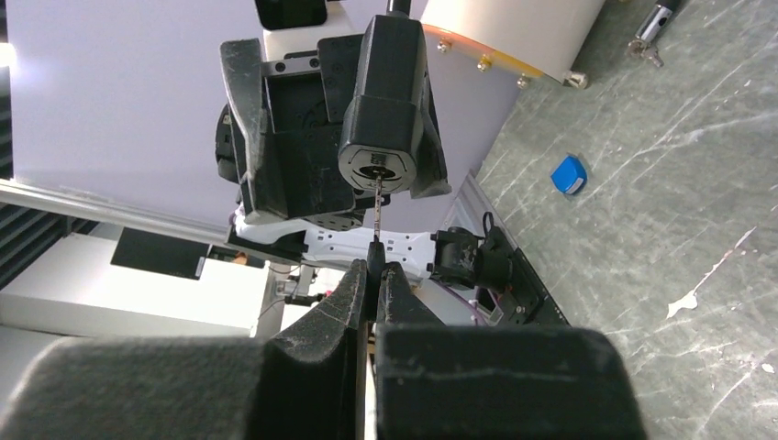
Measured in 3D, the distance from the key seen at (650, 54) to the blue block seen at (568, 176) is 17.8 cm.
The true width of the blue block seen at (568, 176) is 4.7 cm.
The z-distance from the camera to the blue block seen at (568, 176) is 56.2 cm.
